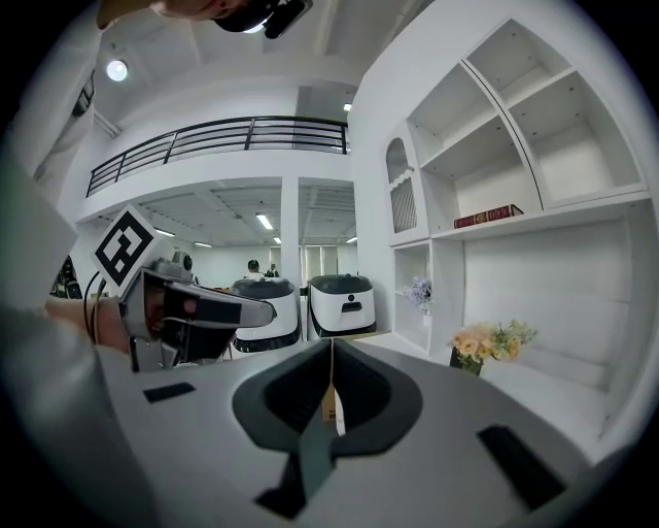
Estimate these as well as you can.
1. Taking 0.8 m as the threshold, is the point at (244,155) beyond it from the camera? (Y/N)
Y
